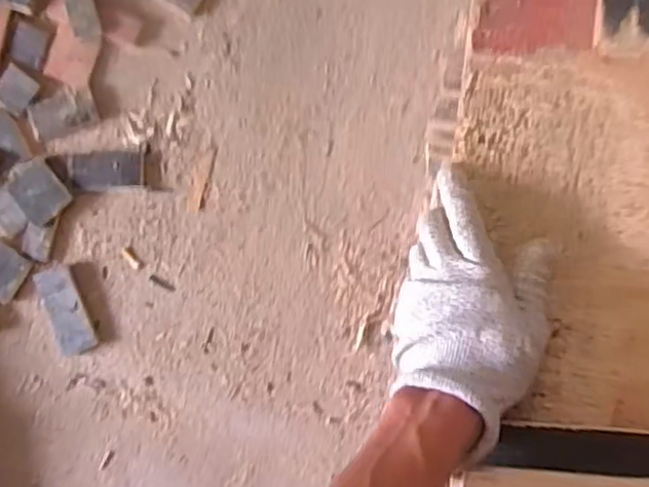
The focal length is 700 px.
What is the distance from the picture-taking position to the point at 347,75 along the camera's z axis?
3.946ft

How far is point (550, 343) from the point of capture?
1.611 feet

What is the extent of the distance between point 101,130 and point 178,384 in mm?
477

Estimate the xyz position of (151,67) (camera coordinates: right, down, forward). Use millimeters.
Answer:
(-305, -312, 1252)

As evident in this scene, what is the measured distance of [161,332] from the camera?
124.0 centimetres

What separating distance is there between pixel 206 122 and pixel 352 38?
0.966ft

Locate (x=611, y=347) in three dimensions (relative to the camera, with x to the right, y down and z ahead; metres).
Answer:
(0.202, 0.073, 0.481)

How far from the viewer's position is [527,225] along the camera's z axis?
0.50 m

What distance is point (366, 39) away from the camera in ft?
3.93

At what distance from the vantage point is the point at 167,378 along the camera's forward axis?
122.6 cm

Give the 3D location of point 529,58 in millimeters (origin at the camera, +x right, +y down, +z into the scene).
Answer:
(150, -135, 505)

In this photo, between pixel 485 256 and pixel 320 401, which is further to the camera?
pixel 320 401

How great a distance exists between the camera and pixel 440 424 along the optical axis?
16.72 inches

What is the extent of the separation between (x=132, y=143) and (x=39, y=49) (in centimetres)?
23.4

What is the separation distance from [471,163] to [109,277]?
2.961 feet

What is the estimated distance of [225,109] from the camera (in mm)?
1236

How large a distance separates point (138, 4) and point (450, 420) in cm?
105.4

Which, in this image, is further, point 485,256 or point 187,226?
point 187,226

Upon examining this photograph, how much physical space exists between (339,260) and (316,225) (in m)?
0.07

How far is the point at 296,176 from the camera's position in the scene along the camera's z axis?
121.6 cm

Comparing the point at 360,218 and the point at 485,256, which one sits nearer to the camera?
the point at 485,256
